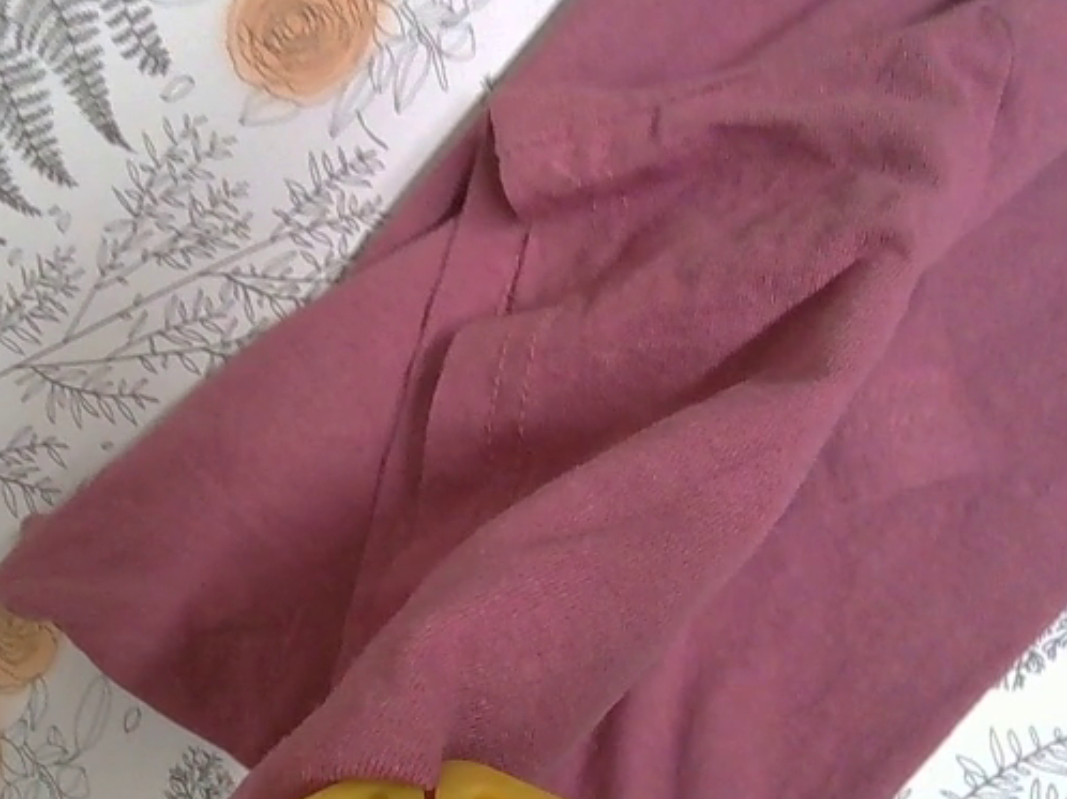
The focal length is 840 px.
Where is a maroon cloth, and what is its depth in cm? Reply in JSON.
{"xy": [656, 495], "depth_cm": 12.6}
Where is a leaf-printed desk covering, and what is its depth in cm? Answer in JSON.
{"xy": [18, 206], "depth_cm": 22.5}
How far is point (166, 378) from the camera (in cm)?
21.4
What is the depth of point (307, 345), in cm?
19.6
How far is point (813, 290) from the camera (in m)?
0.165
